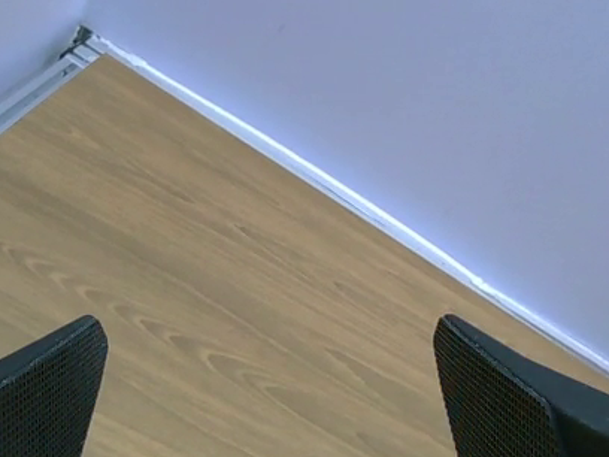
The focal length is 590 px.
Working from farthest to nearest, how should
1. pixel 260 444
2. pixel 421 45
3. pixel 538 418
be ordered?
1. pixel 421 45
2. pixel 260 444
3. pixel 538 418

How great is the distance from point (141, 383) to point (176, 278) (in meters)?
0.11

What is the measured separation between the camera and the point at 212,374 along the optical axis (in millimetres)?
477

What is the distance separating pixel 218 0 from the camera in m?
0.66

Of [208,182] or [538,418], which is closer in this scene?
[538,418]

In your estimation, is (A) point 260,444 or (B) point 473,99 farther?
(B) point 473,99

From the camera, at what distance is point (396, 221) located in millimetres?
777

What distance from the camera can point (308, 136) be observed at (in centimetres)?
73.5

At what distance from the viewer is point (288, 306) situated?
0.58 m

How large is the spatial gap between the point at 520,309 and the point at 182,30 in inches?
22.60

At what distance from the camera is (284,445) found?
1.540ft

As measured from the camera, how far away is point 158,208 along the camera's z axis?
56.9 centimetres

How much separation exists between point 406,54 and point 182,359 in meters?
0.41

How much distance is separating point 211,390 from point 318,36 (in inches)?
16.01

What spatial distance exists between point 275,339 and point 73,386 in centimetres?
41.9

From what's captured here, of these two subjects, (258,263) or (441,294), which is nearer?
(258,263)

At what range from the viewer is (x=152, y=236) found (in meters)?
0.54

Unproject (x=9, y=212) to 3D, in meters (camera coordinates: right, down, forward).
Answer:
(-0.241, -0.013, 0.472)

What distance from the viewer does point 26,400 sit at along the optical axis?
104mm

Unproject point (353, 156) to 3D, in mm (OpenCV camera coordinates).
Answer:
(60, -90, 739)

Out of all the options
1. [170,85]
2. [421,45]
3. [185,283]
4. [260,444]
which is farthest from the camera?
[170,85]

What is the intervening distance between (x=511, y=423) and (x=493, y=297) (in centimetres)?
73.8

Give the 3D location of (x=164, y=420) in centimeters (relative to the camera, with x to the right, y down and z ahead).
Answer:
(-10.5, 14.4, 42.8)
